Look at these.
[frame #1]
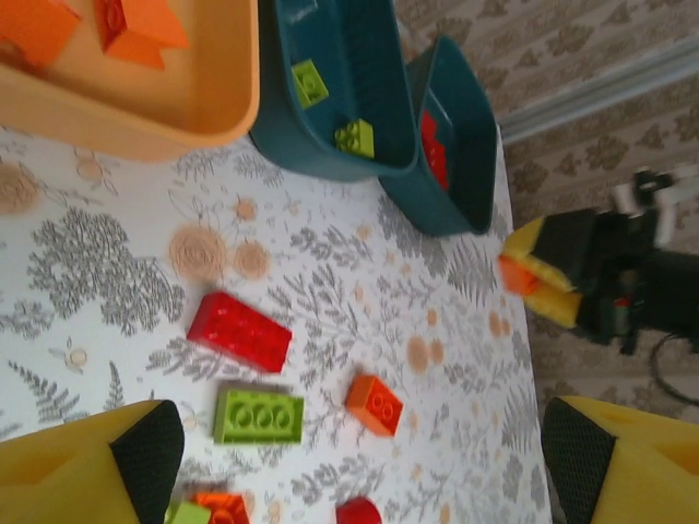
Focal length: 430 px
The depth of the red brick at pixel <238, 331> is 0.266 metres.
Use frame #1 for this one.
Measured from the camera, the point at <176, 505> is 0.208 metres away.
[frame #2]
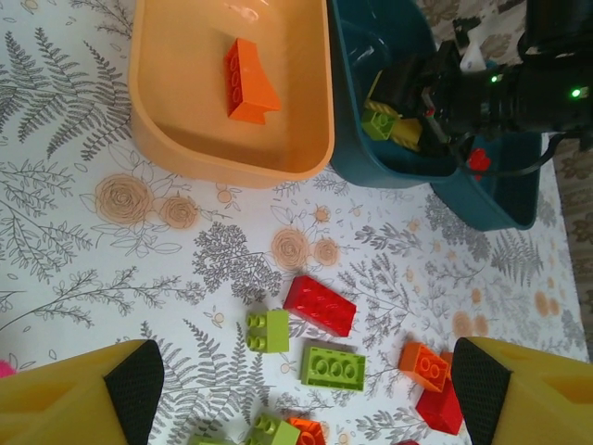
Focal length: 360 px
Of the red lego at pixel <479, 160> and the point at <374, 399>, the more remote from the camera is the red lego at pixel <479, 160>.
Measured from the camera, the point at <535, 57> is 0.274 metres away.
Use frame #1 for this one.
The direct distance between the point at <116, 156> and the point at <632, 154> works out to 0.803 metres.
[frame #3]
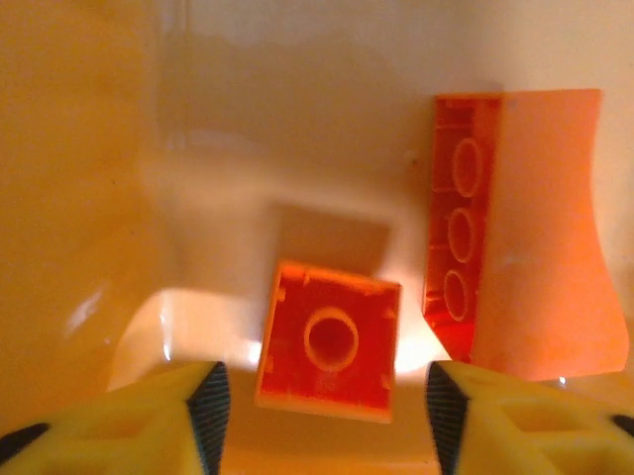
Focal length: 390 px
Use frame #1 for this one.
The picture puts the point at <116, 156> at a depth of 0.239 metres.
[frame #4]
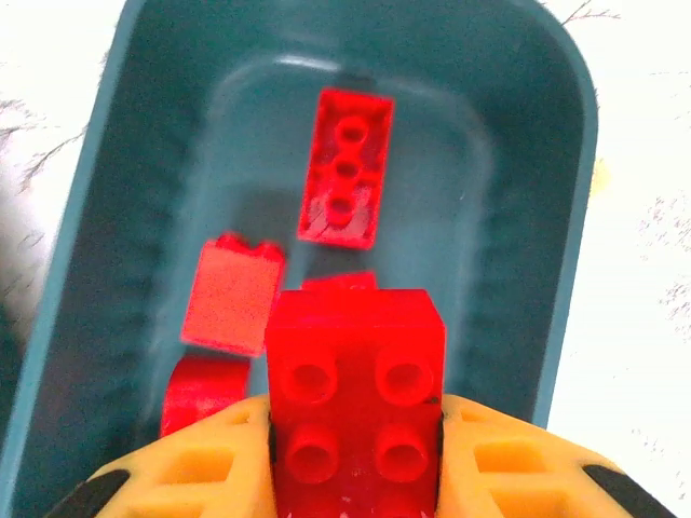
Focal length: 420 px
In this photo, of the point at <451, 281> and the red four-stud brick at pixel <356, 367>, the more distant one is the point at <451, 281>.
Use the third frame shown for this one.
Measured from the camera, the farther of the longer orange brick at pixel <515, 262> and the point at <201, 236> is the point at <201, 236>.
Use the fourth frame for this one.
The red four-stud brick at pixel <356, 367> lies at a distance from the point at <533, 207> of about 0.125 metres.
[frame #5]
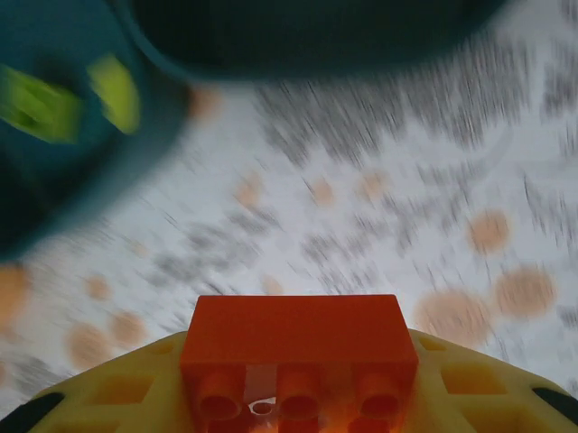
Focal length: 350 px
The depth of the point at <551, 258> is 0.184 metres.
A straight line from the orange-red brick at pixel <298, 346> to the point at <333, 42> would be 0.172 metres long.
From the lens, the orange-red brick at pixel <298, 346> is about 0.071 metres away.
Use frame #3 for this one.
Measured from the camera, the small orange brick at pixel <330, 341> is 0.100 metres away.
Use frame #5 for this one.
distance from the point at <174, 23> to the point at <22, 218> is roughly 0.165 metres
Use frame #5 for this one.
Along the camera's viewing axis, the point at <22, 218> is 0.231 metres out.
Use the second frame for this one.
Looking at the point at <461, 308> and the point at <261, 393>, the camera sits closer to the point at <261, 393>.
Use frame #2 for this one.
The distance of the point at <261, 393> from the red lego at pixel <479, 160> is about 0.434 metres.
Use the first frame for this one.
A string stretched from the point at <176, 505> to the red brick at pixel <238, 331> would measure 0.098 metres.
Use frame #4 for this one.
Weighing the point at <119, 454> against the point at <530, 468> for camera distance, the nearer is the point at <530, 468>.
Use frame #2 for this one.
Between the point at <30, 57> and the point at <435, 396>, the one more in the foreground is the point at <30, 57>.
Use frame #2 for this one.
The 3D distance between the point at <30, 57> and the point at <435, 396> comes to 0.463 metres.
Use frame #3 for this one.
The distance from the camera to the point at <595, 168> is 0.105 metres.
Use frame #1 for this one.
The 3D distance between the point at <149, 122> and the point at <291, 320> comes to 0.175 metres.
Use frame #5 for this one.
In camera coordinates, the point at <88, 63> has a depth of 0.227 metres.
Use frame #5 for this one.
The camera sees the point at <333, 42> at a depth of 0.191 metres.
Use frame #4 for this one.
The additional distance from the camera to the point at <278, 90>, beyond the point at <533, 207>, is 0.031 metres.
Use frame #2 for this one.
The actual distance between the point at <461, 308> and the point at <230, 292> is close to 0.311 metres.
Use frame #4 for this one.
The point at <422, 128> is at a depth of 0.202 metres.
